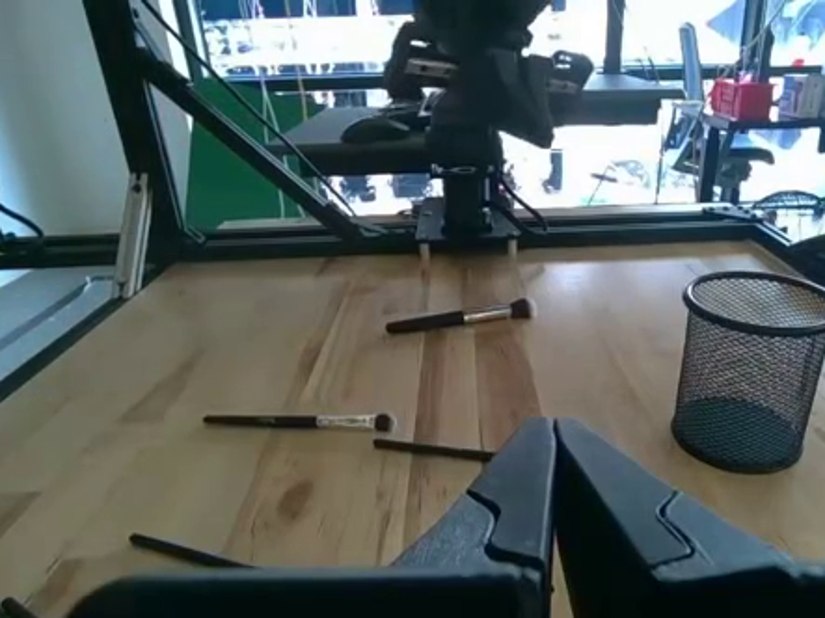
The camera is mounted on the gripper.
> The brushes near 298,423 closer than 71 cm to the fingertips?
yes
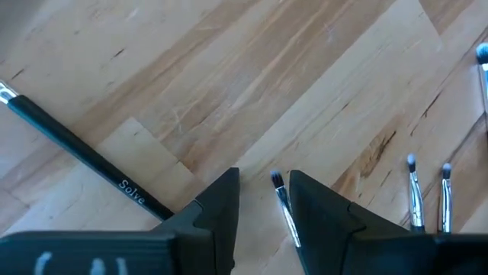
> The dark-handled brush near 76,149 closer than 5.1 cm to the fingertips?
no
